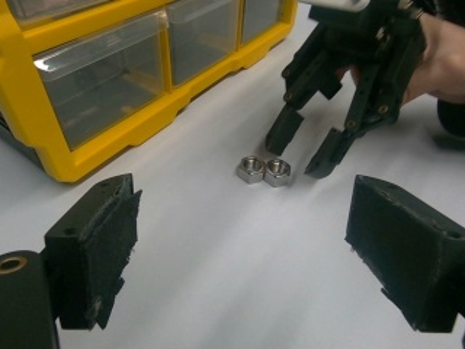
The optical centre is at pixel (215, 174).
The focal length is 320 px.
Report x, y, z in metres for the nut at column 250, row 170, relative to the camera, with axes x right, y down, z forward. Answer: [0.029, -0.003, 0.261]
